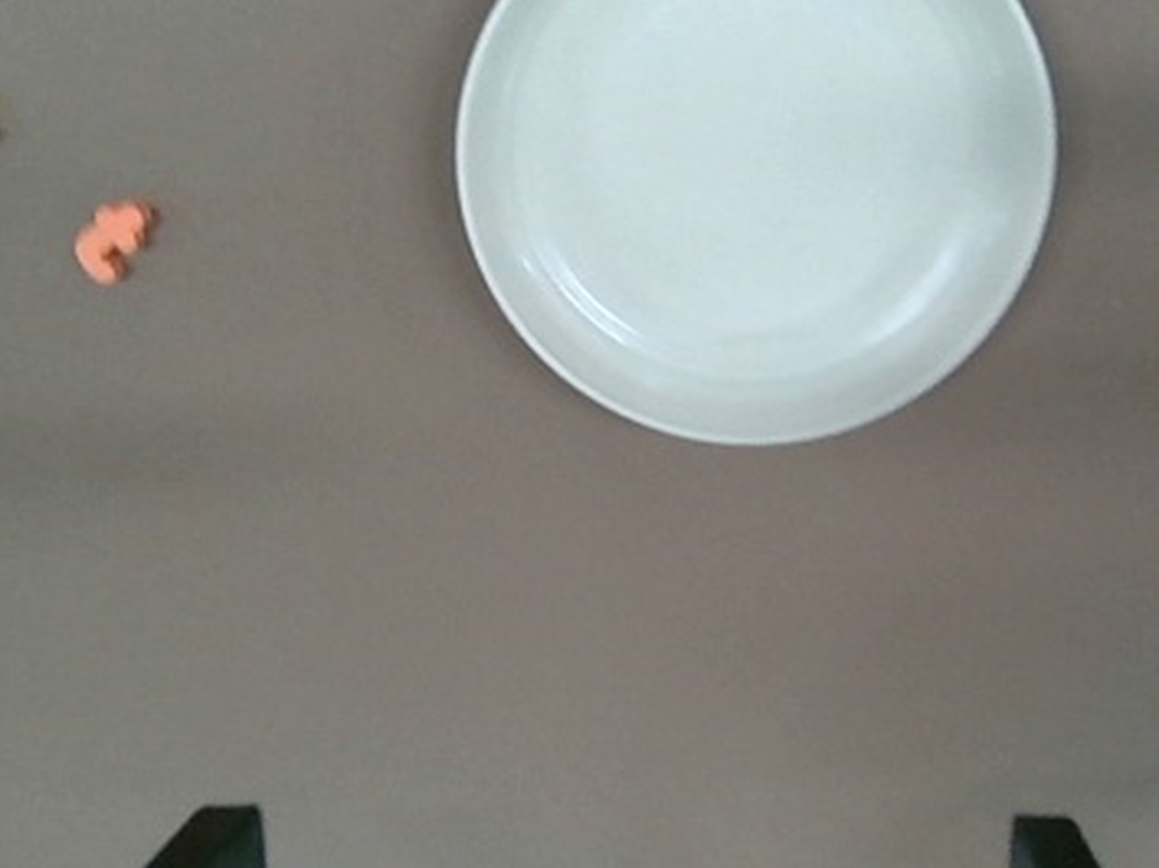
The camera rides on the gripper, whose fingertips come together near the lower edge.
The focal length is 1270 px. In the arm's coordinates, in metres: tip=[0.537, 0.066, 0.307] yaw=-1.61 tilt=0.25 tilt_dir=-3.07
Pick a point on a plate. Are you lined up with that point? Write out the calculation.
Plate: at (757, 145)
Where the gripper would land: (667, 246)
Error right in the picture ≈ 0.032 m
Error up in the picture ≈ 0.034 m
Picture right, in the arm's axes = (cos(yaw), sin(yaw)) = (cos(-1.61), sin(-1.61)) = (-0.039, -0.999)
Picture up, in the arm's axes = (-sin(yaw), cos(yaw)) = (0.999, -0.039)
Move = error right * picture right + error up * picture up = 0.032 * (-0.039, -0.999) + 0.034 * (0.999, -0.039) = (0.033, -0.033) m
Target = tip + move = (0.537, 0.066) + (0.033, -0.033) = (0.570, 0.033) m
Distance to move = sqrt(0.033^2 + (-0.033)^2) = 0.047 m
Lined up (within 0.02 m)? 0.047 >= 0.02, so no
